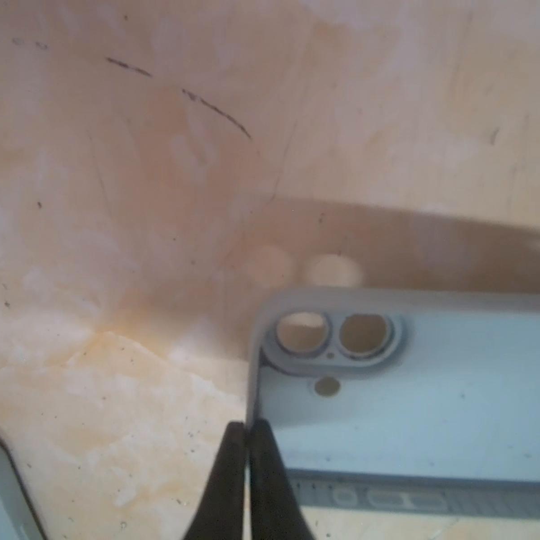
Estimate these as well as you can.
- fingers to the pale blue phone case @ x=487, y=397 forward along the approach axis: 1.0 cm
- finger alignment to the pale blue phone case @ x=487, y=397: 8.1 cm right, 0.6 cm up
